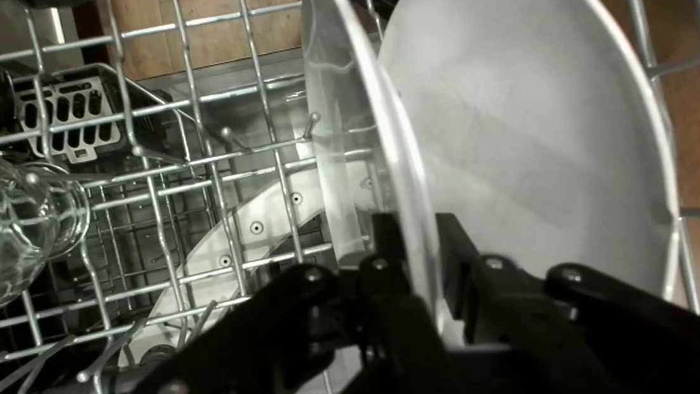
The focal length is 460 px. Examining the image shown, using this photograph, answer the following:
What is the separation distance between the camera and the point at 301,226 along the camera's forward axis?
1.082 feet

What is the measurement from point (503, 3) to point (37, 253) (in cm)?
23.0

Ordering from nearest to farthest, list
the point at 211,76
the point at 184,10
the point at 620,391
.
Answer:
the point at 620,391 < the point at 211,76 < the point at 184,10

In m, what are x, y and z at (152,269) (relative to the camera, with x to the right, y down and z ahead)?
(-0.293, 0.108, 0.674)

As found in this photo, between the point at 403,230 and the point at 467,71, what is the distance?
0.286ft

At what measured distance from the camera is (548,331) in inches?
3.68

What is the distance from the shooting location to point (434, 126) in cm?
21.0

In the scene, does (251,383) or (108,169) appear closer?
(251,383)

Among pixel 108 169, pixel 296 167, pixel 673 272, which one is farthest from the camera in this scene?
pixel 108 169

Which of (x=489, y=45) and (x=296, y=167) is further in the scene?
(x=296, y=167)

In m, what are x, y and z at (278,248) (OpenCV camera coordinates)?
(-0.051, 0.037, 0.328)

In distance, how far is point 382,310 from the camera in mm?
98

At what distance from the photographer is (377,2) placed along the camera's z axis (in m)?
0.32

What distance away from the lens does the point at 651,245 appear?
138mm

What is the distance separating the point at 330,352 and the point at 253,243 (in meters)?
0.21

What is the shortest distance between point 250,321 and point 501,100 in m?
0.13

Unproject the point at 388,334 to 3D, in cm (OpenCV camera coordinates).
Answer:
(0.7, 2.7, 9.0)

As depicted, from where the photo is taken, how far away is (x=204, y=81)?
67.0 cm

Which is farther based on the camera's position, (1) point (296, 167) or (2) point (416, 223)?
(1) point (296, 167)

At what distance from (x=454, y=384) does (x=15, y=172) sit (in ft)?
0.72

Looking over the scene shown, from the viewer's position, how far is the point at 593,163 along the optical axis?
15.7 cm

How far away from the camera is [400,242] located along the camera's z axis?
5.74 inches
